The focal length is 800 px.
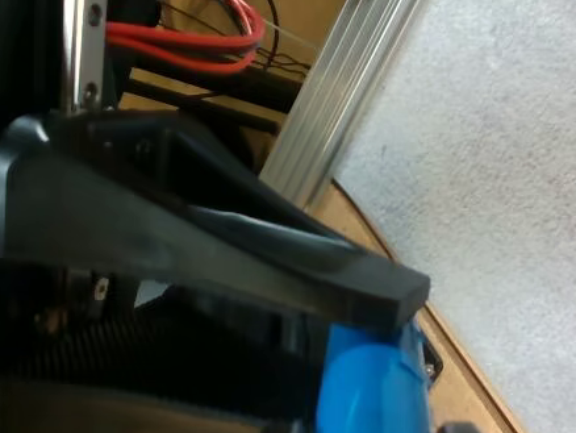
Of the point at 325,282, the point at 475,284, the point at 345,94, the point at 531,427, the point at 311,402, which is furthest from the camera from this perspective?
the point at 345,94

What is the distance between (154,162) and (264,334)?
4.5 cm

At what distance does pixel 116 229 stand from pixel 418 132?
0.429m

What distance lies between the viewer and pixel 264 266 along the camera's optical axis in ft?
0.464

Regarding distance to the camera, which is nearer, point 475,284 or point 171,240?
point 171,240

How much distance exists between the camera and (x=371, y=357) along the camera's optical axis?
0.122 m

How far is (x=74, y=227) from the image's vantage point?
0.147 m

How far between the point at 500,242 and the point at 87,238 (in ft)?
1.162

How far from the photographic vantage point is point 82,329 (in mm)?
177

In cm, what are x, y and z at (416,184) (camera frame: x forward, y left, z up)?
(54.4, -8.8, 2.2)

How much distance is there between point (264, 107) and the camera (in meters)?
1.645

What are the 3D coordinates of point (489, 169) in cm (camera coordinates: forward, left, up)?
(48.3, -12.3, 2.9)

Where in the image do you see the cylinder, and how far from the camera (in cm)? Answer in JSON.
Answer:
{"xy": [370, 427], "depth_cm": 9.9}

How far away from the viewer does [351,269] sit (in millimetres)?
146

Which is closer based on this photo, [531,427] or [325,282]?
[325,282]

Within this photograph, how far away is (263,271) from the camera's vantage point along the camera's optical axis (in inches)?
5.57

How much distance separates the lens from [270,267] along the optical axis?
5.56 inches
